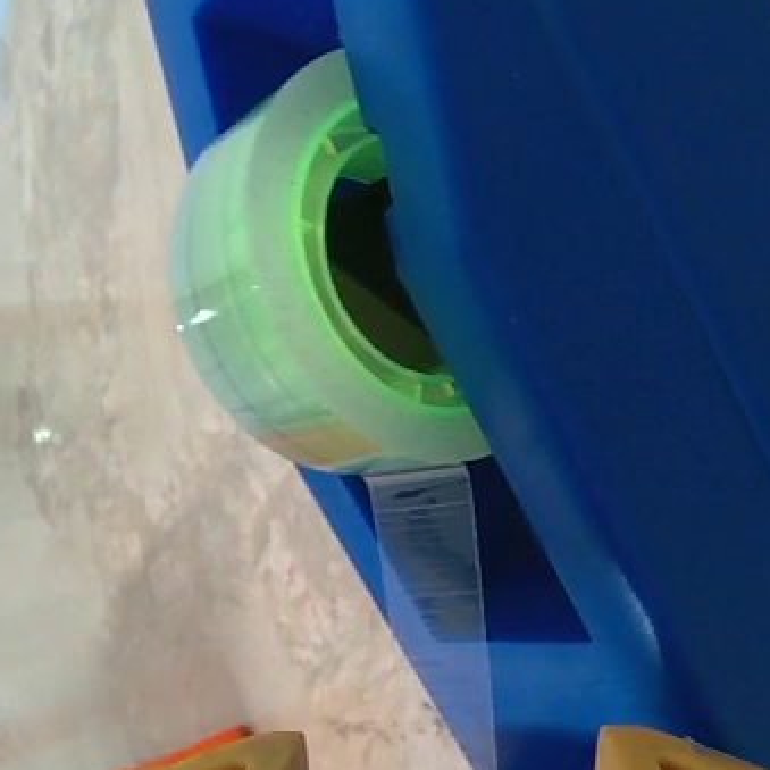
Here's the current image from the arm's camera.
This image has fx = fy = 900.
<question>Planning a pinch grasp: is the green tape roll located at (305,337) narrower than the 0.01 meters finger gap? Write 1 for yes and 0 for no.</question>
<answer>0</answer>
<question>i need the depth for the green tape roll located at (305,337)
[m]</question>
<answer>0.087</answer>
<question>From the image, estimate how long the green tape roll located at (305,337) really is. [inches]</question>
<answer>1.5</answer>
